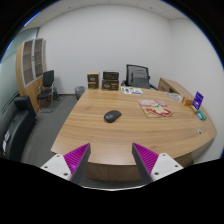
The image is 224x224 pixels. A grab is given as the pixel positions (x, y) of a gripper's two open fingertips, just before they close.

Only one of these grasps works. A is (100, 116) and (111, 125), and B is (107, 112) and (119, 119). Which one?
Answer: B

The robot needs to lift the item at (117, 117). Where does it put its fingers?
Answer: [[103, 115], [113, 124]]

